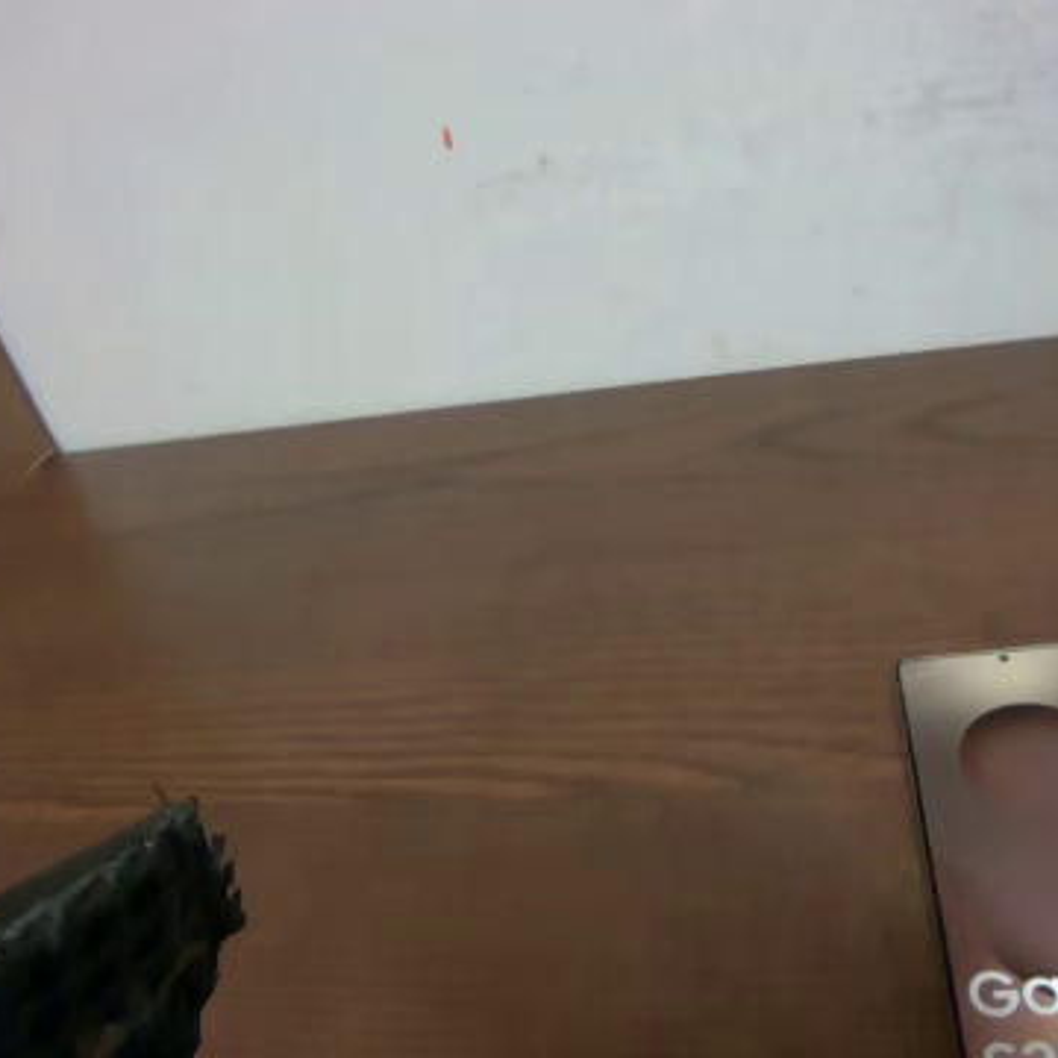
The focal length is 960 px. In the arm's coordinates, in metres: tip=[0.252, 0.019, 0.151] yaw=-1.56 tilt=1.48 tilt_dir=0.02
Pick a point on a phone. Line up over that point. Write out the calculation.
Phone: pixel (1047, 789)
Going straight down, the gripper lands: below the image
Error right in the image ≈ 0.095 m
Error up in the image ≈ 0.147 m
Image right, in the arm's axes = (cos(yaw), sin(yaw)) = (cos(-1.56), sin(-1.56)) = (0.011, -1.000)
Image up, in the arm's axes = (-sin(yaw), cos(yaw)) = (1.000, 0.011)
Move = error right × image right + error up × image up = 0.095 × (0.011, -1.000) + 0.147 × (1.000, 0.011) = (0.148, -0.093) m
Target = tip + move = (0.252, 0.019) + (0.148, -0.093) = (0.400, -0.074) m
Length of the move = √(0.148² + (-0.093)²) = 0.175 m
Already lined up (within 0.02 m)? 0.175 ≥ 0.02, so no
